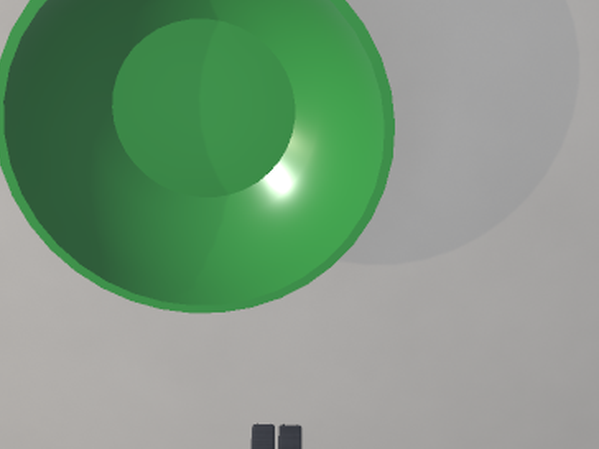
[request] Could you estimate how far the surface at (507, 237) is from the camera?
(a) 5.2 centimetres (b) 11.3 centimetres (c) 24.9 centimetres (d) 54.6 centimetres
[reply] c
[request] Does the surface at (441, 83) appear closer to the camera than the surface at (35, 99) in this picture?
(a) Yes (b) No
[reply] b
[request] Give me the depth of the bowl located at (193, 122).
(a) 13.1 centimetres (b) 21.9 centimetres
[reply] b
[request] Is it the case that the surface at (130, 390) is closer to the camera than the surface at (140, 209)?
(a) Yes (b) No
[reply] b
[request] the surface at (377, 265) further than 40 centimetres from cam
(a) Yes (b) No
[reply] b
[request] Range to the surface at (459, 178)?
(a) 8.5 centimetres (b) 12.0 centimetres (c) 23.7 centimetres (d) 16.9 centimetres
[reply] c
